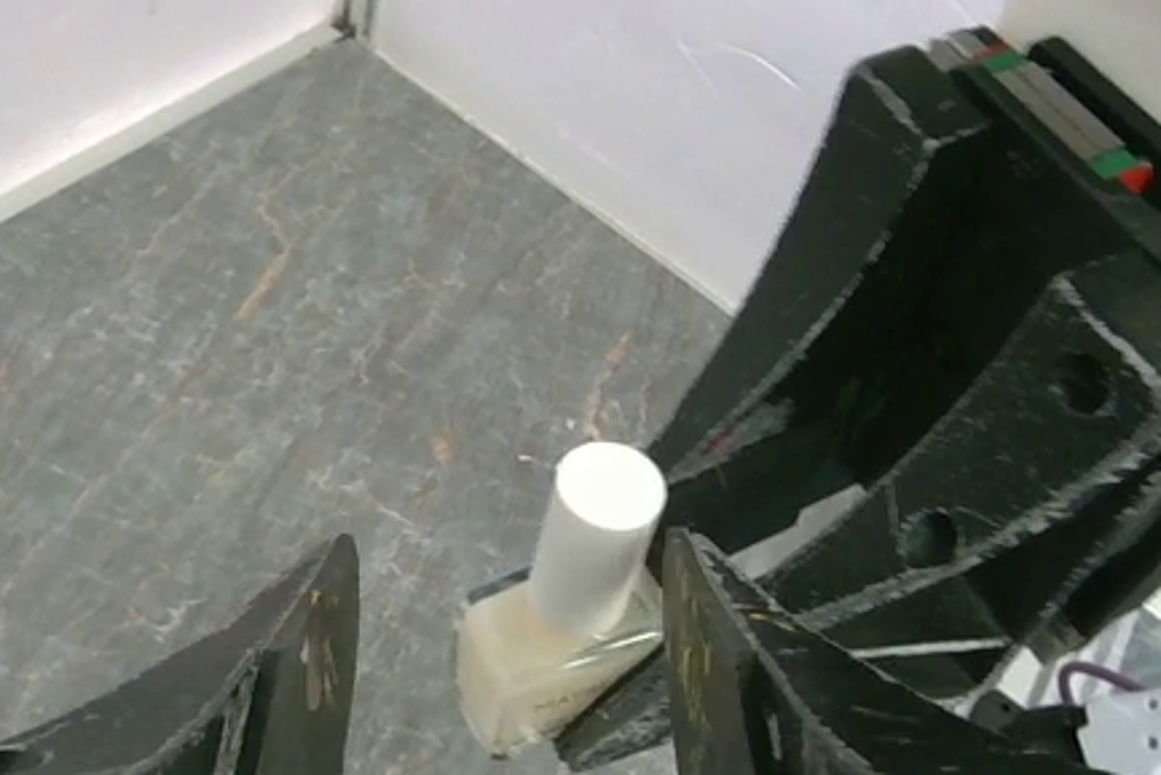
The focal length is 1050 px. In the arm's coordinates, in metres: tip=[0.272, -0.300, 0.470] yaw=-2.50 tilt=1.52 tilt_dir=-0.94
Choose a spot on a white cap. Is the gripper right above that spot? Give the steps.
White cap: pixel (607, 494)
Going straight down, the gripper lands at: (463, 674)
Error right in the picture ≈ 0.012 m
Error up in the picture ≈ 0.007 m
Picture right, in the arm's axes = (cos(yaw), sin(yaw)) = (cos(-2.50), sin(-2.50)) = (-0.801, -0.598)
Picture up, in the arm's axes = (-sin(yaw), cos(yaw)) = (0.598, -0.801)
Move = error right · picture right + error up · picture up = 0.012 · (-0.801, -0.598) + 0.007 · (0.598, -0.801) = (-0.005, -0.013) m
New position = tip + move = (0.272, -0.300) + (-0.005, -0.013) = (0.267, -0.313) m
Length of the move = √((-0.005)² + (-0.013)²) = 0.014 m
Lined up (within 0.02 m)? 0.014 < 0.02, so yes
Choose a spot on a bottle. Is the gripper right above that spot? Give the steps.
Bottle: pixel (548, 634)
Going straight down, the gripper lands at: (463, 674)
Error right in the picture ≈ 0.011 m
Error up in the picture ≈ 0.002 m
Picture right, in the arm's axes = (cos(yaw), sin(yaw)) = (cos(-2.50), sin(-2.50)) = (-0.801, -0.598)
Picture up, in the arm's axes = (-sin(yaw), cos(yaw)) = (0.598, -0.801)
Move = error right · picture right + error up · picture up = 0.011 · (-0.801, -0.598) + 0.002 · (0.598, -0.801) = (-0.008, -0.008) m
New position = tip + move = (0.272, -0.300) + (-0.008, -0.008) = (0.264, -0.308) m
Length of the move = √((-0.008)² + (-0.008)²) = 0.011 m
Lined up (within 0.02 m)? 0.011 < 0.02, so yes
